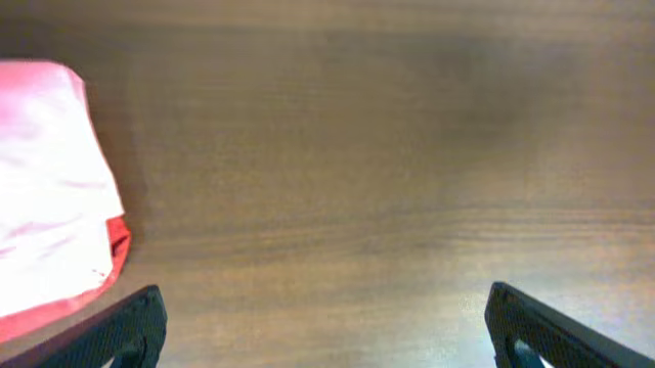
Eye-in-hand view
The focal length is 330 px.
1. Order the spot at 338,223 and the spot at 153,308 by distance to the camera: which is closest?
The spot at 153,308 is the nearer one.
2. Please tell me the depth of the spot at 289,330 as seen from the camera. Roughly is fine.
Depth: 35 cm.
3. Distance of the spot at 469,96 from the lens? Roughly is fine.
Around 42 cm.
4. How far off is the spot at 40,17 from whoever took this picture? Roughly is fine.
It's roughly 36 cm from the lens.
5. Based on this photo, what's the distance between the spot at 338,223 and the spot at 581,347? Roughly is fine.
Best guess: 31 cm.
